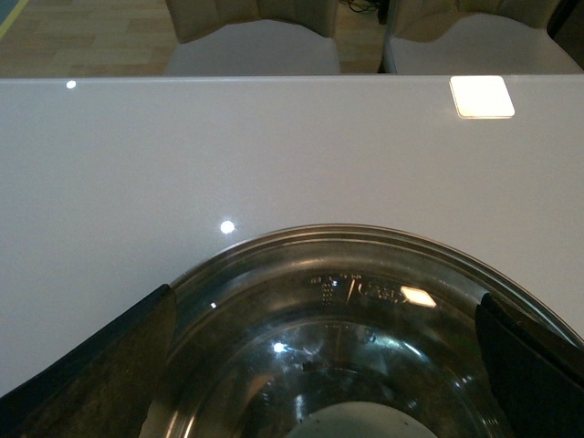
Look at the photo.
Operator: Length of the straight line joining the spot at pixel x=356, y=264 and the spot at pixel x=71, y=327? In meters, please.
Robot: 0.273 m
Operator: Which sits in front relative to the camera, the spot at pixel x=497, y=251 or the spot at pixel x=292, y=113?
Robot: The spot at pixel x=497, y=251
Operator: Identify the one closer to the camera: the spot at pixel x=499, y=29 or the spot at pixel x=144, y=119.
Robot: The spot at pixel x=144, y=119
